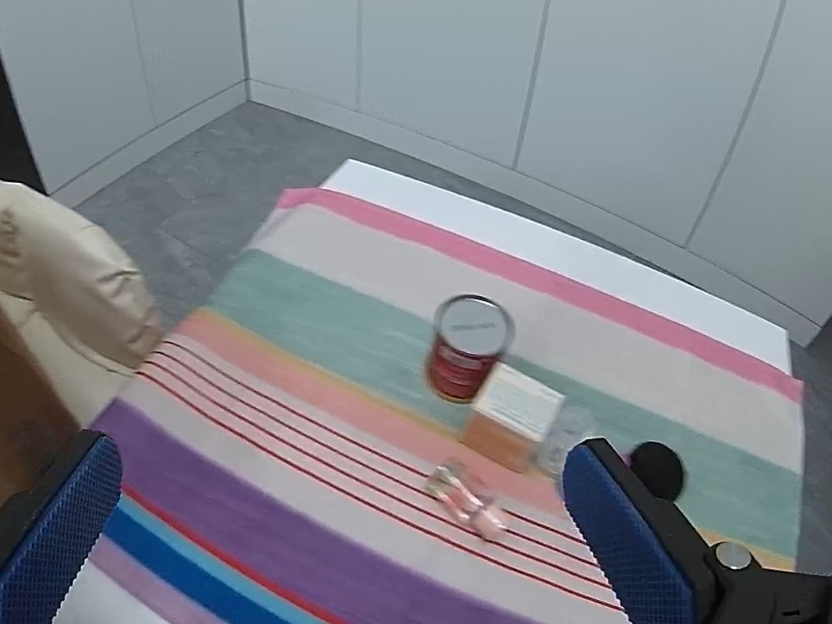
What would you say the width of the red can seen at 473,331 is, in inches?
It's about 2.0 inches across.

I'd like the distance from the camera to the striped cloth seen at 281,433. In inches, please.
Estimated at 14.5 inches.

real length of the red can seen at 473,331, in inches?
It's 3.1 inches long.

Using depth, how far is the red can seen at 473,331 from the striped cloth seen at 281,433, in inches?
My estimate is 6.0 inches.

